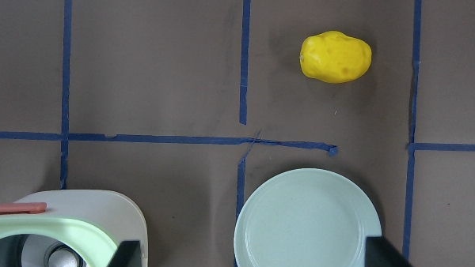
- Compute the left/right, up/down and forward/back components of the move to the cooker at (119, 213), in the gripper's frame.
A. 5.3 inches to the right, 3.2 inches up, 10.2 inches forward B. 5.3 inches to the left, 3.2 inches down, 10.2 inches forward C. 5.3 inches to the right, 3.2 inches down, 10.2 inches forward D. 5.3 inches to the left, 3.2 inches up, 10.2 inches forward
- B
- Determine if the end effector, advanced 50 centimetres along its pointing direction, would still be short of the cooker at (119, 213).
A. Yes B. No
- B
